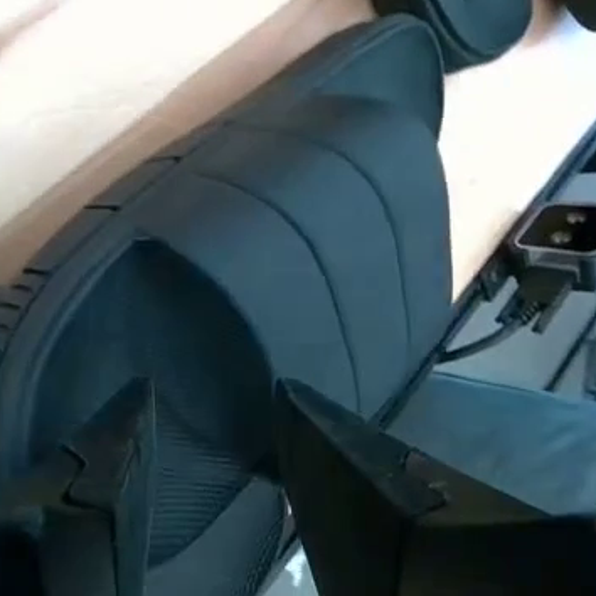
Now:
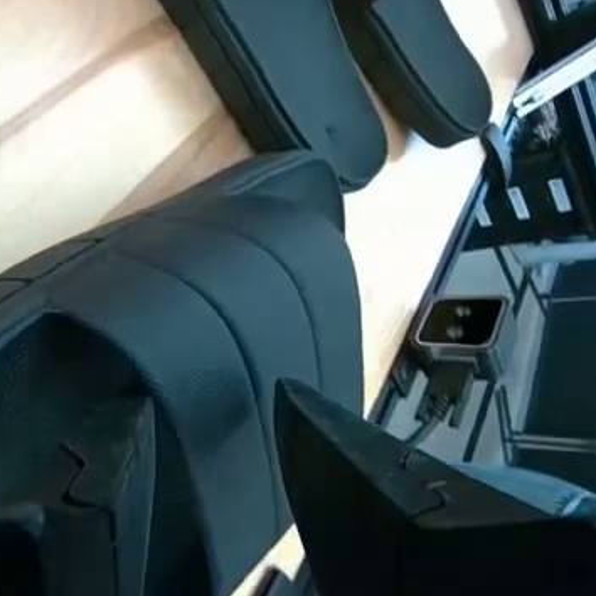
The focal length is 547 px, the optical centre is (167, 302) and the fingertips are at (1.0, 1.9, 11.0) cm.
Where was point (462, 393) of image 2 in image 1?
[554, 300]
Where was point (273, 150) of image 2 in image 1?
[393, 11]
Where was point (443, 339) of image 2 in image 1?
[546, 243]
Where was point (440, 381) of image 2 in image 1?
[532, 286]
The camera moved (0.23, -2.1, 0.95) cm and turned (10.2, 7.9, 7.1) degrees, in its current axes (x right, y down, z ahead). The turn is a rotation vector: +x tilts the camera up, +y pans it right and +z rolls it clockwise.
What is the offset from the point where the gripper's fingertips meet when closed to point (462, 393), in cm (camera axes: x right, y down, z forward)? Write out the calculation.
Match in image 1: (554, 300)
Lens distortion: small
With the camera's turn undone = (554, 300) rotated by (-10.2, -7.9, -7.1) degrees = (456, 354)
Disparity in y = 354 - 393 = -39 px
Pixels from centre = 354 - 302 = 52 px
Depth = (focal length * move down - pixels from centre * move ahead) / disparity = (547 * (-2.1) - 52 * 0.95) / (-39) = (-1148.7 - 49.4) / (-39) = -1198.1 / (-39) = 30.7 cm
Right of the camera = (x - centre x) * depth / focal length = (462 - 167) * 30.7 / 547 = 16.6 cm
Down from the camera = (y - centre y) * depth / focal length = (393 - 302) * 30.7 / 547 = 5.1 cm
Offset = (right, down, depth) - fingertips = (16.6, 5.1, 30.7) - (1.0, 1.9, 11.0) = (15.6, 3.2, 19.7) cm
Would closing now pinch that exact spot? no
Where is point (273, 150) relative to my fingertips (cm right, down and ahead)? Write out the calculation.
Match in image 1: (393, 11)
Lens distortion: small, but the shift is too small to rely on once the turn is undone
Depth by eye: about 25.5 cm
Right of the camera = (x - centre x) * depth / focal length = (273 - 167) * 25.5 / 547 = 4.9 cm
Down from the camera = (y - centre y) * depth / focal length = (150 - 302) * 25.5 / 547 = -7.1 cm
Offset = (right, down, depth) - fingertips = (4.9, -7.1, 25.5) - (1.0, 1.9, 11.0) = (3.9, -9.0, 14.5) cm
Would closing now pinch that exact spot? no
